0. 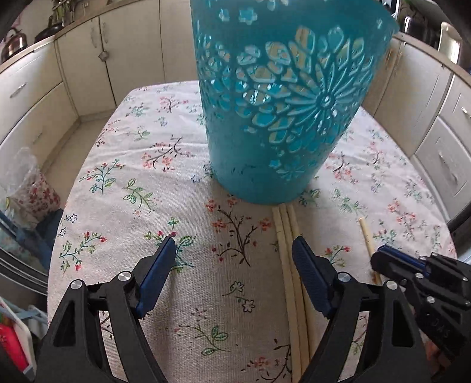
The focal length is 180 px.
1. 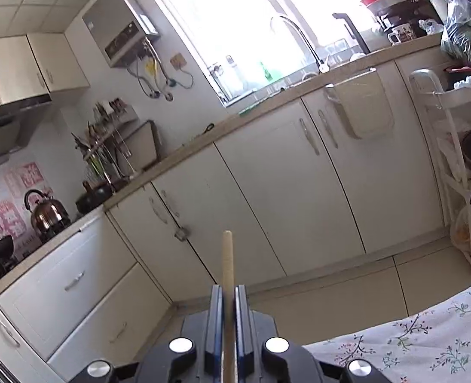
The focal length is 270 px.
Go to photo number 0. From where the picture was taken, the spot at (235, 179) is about 5.5 in away.
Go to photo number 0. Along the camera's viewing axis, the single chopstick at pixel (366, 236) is 5.4 in out.
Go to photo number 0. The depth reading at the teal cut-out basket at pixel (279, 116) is 3.2 in.
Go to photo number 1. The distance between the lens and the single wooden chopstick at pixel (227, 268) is 5.3 in.
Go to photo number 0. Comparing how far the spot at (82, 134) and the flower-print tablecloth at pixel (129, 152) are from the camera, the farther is the spot at (82, 134).
